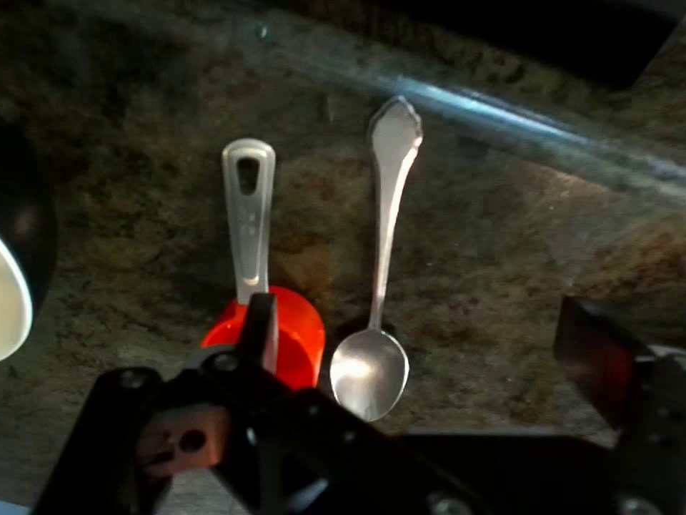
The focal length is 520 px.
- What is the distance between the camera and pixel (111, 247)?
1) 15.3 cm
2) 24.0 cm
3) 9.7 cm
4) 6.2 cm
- 2
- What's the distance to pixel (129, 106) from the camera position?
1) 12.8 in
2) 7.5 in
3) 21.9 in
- 2
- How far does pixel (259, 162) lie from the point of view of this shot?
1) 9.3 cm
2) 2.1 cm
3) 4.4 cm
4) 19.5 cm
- 4
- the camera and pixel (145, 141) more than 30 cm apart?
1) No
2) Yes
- 1
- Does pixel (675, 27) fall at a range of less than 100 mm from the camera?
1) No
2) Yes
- 1
